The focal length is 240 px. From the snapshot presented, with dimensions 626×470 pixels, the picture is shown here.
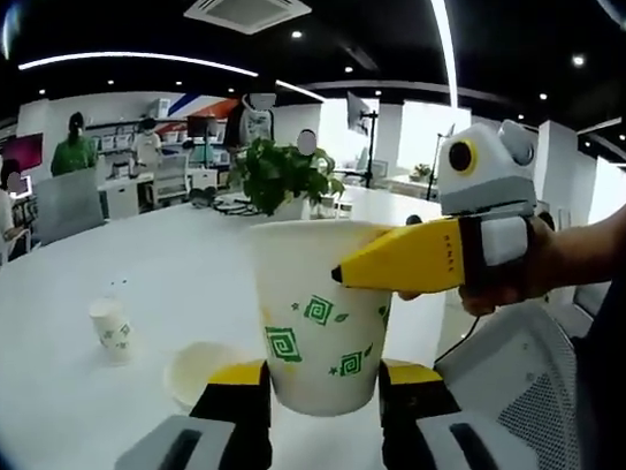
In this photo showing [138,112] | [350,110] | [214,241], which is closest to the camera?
[214,241]

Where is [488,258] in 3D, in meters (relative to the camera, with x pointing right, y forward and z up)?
(0.076, 0.085, -0.009)

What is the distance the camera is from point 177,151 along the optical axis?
429.7 centimetres

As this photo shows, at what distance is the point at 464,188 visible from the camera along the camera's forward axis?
15.2 cm

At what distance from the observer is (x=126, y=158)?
361.2 centimetres

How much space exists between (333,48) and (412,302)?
4.48m

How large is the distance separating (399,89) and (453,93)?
1693mm

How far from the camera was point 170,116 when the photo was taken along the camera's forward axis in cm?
437.8

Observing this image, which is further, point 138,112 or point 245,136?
point 138,112

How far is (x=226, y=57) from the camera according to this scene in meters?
3.36

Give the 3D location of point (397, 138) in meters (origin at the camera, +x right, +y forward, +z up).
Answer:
(1.980, 5.219, 2.302)

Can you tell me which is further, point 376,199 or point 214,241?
point 376,199

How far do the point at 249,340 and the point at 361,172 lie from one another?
6.699 ft

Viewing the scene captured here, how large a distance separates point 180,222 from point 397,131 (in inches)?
219.34

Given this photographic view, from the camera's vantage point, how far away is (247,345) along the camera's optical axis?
0.32m

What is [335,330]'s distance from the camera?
8.8cm

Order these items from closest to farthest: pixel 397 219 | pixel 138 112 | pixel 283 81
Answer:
pixel 397 219, pixel 138 112, pixel 283 81

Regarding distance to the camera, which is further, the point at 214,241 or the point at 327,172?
the point at 327,172

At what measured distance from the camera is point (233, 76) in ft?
15.41

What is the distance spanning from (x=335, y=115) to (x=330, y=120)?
0.17 metres

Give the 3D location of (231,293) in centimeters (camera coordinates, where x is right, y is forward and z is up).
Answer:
(-15.8, 44.5, -11.1)

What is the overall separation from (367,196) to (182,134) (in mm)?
4888

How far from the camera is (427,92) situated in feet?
14.55
